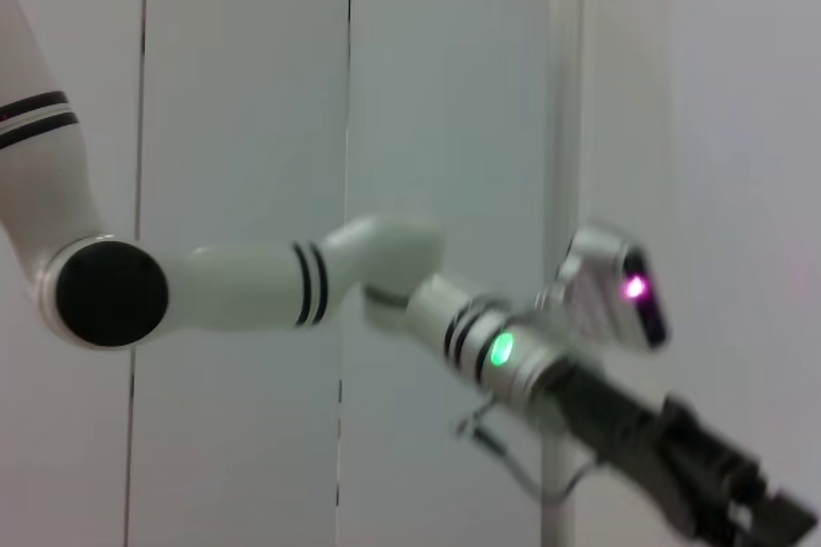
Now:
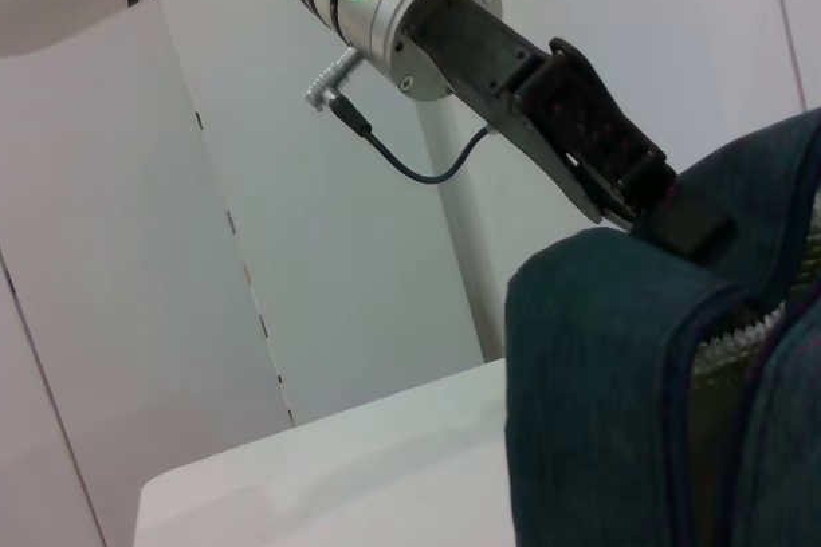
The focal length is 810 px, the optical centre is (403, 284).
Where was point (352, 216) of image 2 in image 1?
[451, 418]
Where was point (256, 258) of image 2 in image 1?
[352, 428]
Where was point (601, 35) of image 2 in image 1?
[733, 357]
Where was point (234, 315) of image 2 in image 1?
[313, 476]
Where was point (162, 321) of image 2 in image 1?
[248, 461]
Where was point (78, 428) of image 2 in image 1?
[138, 538]
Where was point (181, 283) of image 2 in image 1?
[277, 431]
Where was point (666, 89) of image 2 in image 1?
[783, 435]
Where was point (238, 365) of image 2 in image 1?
[301, 526]
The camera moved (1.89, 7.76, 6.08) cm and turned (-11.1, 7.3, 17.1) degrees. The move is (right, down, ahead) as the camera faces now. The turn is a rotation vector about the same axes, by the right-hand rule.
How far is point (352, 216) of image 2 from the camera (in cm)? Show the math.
In image 1: (451, 418)
Lens distortion: small
Corrected for the turn = (451, 418) rotated by (11.1, -7.3, -17.1) degrees = (363, 257)
Disparity in y = 257 − 216 = 41 px
Pixels from centre = 257 − 284 = -27 px
Depth = (focal length × move down − pixels from centre × move ahead) ÷ disparity = (810 × 7.76 − (-27) × 6.08) ÷ 41 = (6285.6 − (-164.16)) ÷ 41 = 6449.76 ÷ 41 = 157.3 cm
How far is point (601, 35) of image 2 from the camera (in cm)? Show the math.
In image 1: (733, 357)
Lens distortion: small
Corrected for the turn = (733, 357) rotated by (11.1, -7.3, -17.1) degrees = (606, 119)
Disparity in y = 119 − 35 = 84 px
Pixels from centre = 119 − 284 = -165 px
Depth = (focal length × move down − pixels from centre × move ahead) ÷ disparity = (810 × 7.76 − (-165) × 6.08) ÷ 84 = (6285.6 − (-1003.2)) ÷ 84 = 7288.8 ÷ 84 = 86.8 cm
